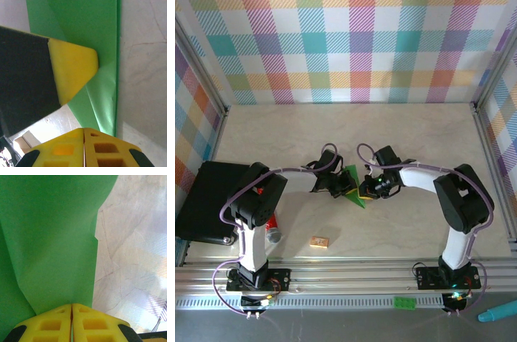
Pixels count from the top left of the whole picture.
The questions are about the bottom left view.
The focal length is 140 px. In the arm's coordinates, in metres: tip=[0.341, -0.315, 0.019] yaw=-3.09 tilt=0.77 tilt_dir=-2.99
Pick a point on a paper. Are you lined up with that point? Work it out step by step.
Paper: at (47, 244)
Spot straight below the gripper: (69, 310)
Offset right in the picture ≈ -0.015 m
Offset up in the picture ≈ 0.050 m
Picture right, in the arm's axes = (cos(yaw), sin(yaw)) = (cos(-3.09), sin(-3.09)) = (-0.999, -0.052)
Picture up, in the arm's axes = (-sin(yaw), cos(yaw)) = (0.052, -0.999)
Move = offset right × picture right + offset up × picture up = -0.015 × (-0.999, -0.052) + 0.050 × (0.052, -0.999) = (0.018, -0.049) m
Target = tip + move = (0.341, -0.315) + (0.018, -0.049) = (0.359, -0.364) m
Distance to move = √(0.018² + (-0.049)²) = 0.052 m
Lined up (within 0.02 m)? 0.052 ≥ 0.02, so no
